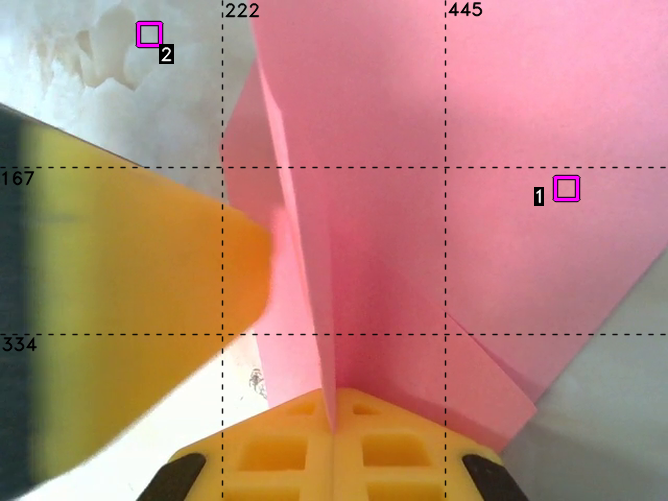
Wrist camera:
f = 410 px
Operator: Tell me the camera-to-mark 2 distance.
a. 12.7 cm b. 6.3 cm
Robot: a
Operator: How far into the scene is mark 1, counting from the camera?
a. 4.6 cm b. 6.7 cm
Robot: b
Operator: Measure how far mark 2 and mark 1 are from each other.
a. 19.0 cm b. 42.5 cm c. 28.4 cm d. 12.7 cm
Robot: d
